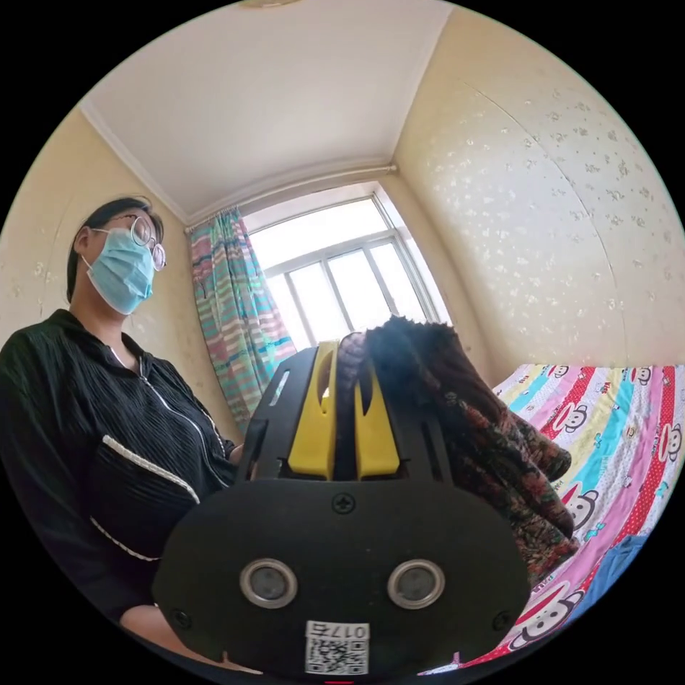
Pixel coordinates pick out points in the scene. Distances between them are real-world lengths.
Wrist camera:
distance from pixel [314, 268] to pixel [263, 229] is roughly 82.5 cm
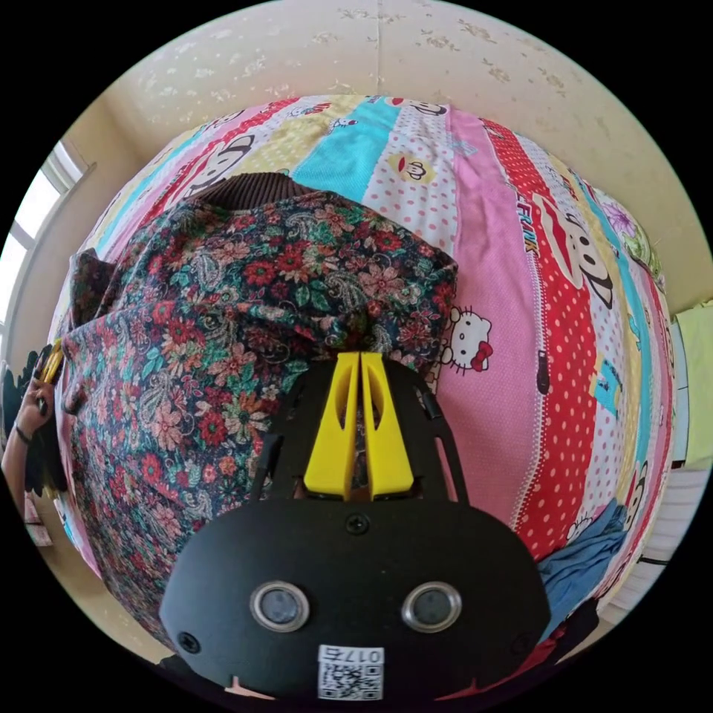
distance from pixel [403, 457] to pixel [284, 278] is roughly 16.0 cm
